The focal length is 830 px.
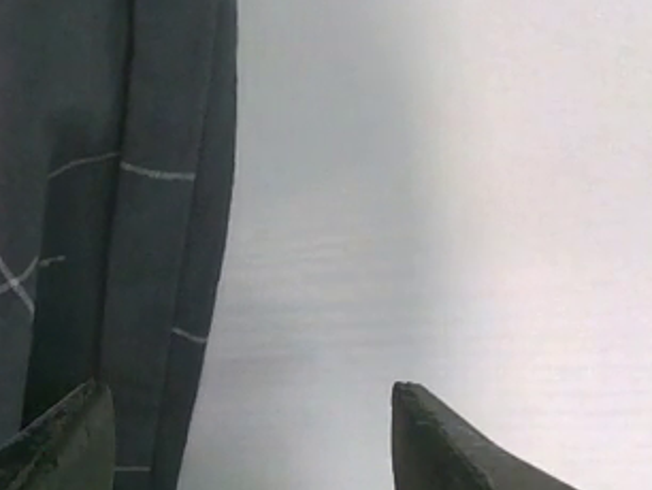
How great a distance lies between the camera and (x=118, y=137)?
160mm

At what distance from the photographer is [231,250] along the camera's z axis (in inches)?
6.97

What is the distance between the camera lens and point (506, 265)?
0.165 m

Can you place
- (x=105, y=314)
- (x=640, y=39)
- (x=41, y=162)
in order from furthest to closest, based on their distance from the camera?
(x=105, y=314), (x=41, y=162), (x=640, y=39)

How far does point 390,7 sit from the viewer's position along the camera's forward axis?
148mm

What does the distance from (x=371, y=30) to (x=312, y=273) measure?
52 mm

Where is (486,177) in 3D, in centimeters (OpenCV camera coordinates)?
(3.0, -1.2, 15.8)

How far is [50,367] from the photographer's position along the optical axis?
0.193m

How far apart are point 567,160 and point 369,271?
4.4 cm

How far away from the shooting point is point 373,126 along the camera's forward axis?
0.158m

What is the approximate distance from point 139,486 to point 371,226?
0.322 ft

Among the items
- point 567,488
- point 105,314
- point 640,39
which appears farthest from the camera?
point 105,314

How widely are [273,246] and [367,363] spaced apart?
0.034 m

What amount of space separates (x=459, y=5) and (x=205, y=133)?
53 millimetres

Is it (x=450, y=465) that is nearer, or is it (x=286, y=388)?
(x=450, y=465)

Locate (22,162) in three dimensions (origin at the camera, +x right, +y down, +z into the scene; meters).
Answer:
(-0.062, -0.017, 0.166)

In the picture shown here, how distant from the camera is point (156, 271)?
179 millimetres

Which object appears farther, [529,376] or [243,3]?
[529,376]

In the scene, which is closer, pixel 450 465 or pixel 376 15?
pixel 450 465

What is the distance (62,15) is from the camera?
0.505 feet

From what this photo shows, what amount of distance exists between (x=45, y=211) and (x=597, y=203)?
0.357 ft

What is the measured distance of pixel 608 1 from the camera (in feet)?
0.461

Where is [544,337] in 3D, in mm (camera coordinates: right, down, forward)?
(44, 19, 171)
